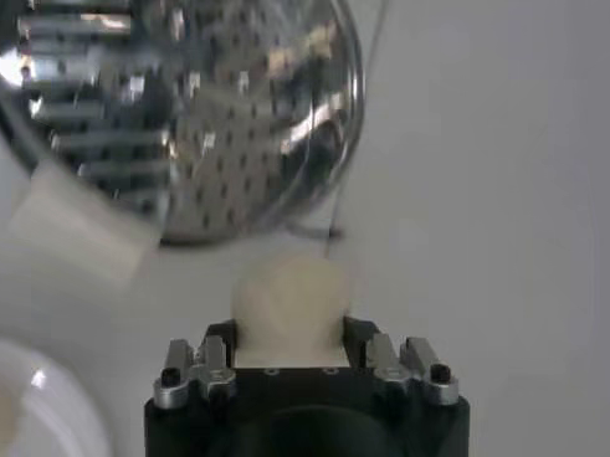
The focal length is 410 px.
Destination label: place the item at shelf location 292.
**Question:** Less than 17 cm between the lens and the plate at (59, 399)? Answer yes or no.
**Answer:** no

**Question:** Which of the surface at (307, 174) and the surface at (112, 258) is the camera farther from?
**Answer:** surface at (307, 174)

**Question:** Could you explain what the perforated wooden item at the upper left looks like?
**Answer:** The perforated item at the upper left is not wooden; it appears to be shiny metal.

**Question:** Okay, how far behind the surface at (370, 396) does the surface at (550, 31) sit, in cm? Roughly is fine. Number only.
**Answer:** 56

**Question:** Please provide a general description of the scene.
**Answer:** A black gripper with metal fittings holds a pale, rounded object above a light-coloured surface. A shiny, perforated metal item lies towards the upper left, with a white, block-like object beside it. Part of a round, white dish is visible at the lower left, and the image is somewhat blurred.

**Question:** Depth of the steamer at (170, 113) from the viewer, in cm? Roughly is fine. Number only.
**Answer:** 34

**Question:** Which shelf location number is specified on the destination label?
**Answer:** Shelf location 292.

